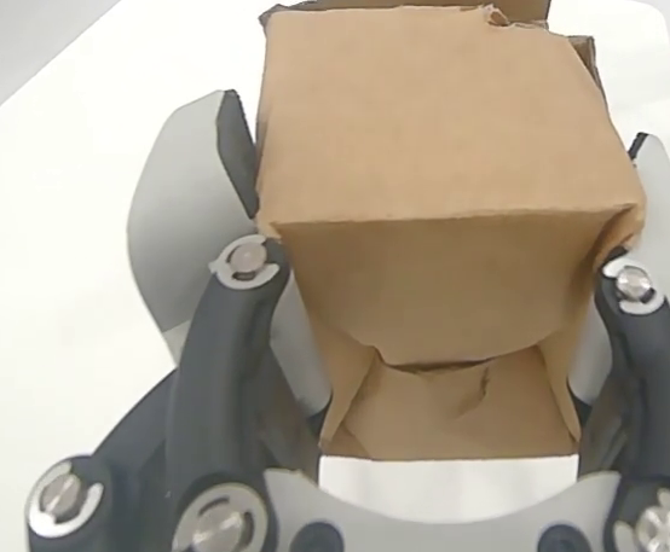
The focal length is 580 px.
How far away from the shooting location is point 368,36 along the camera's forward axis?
127 mm

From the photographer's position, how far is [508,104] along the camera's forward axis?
11.3cm

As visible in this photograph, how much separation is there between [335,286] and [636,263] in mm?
55

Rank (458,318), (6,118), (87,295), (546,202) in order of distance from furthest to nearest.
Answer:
(6,118)
(87,295)
(458,318)
(546,202)

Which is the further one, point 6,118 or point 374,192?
point 6,118

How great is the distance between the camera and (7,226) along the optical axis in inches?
17.36

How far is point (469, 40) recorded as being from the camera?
4.86 inches

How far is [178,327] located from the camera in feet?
0.360

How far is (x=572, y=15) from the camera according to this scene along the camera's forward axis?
1.929 ft

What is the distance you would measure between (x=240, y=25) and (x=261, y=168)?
1.753ft

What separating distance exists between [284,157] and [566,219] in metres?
0.053

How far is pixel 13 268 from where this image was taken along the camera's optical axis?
420 mm

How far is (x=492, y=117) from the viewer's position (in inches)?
4.37

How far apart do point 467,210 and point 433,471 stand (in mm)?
262

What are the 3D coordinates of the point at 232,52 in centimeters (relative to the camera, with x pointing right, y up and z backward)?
(-10.2, 21.4, -55.5)

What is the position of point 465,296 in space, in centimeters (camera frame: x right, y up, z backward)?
(2.5, -0.4, -11.5)

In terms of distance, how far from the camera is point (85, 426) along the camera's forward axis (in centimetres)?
35.9

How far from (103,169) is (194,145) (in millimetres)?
398

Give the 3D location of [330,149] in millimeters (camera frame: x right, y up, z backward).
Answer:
(-1, 24, -111)

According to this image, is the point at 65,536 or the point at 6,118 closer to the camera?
the point at 65,536

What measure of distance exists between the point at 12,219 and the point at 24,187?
0.030 meters

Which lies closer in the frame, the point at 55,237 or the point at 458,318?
the point at 458,318

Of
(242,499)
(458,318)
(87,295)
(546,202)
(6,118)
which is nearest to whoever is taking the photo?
(242,499)
